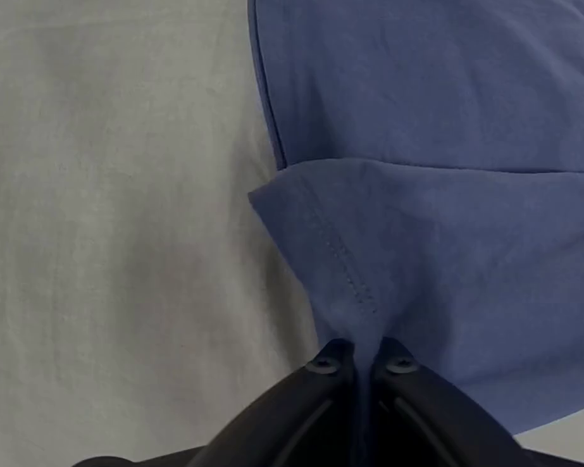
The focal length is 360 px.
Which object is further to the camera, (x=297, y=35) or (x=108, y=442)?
(x=297, y=35)

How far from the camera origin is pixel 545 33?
17.4 cm

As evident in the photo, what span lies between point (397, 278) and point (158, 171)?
11.1cm

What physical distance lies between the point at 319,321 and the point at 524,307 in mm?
92

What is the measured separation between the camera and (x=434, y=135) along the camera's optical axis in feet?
0.534

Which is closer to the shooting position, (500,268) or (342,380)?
(342,380)

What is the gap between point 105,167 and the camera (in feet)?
0.503

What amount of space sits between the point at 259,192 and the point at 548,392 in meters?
0.160

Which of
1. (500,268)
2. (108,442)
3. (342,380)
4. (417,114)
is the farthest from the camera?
(417,114)

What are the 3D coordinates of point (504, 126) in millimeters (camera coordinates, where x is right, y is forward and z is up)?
(112, 162, 55)

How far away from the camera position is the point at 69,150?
0.518 feet

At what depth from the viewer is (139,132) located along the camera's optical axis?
0.157 m

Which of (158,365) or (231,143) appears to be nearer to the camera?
(158,365)

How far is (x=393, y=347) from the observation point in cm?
11.1

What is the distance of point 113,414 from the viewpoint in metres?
0.124

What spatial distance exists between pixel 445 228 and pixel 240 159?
0.093m

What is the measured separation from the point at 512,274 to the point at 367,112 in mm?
104

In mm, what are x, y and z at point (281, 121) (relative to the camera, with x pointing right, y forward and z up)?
(-6, 167, 53)

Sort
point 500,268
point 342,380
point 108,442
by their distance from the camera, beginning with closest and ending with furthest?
point 342,380 → point 108,442 → point 500,268

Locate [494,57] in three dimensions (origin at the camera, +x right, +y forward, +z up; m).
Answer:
(0.118, 0.172, 0.103)

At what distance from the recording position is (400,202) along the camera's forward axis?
15.1 cm

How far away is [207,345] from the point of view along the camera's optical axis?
5.09 inches

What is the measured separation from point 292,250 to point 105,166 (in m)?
0.095
